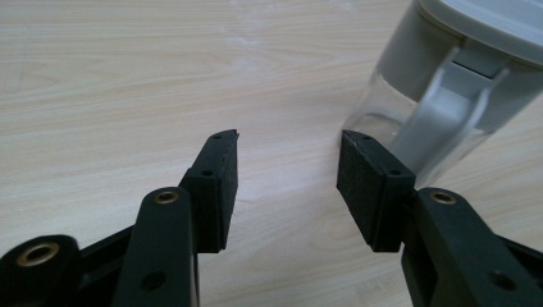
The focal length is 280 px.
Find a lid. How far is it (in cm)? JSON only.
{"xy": [502, 22], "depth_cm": 9.8}
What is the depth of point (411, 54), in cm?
12.8
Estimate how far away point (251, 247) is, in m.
0.15
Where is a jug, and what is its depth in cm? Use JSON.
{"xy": [457, 77], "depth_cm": 11.4}
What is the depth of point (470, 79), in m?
0.11
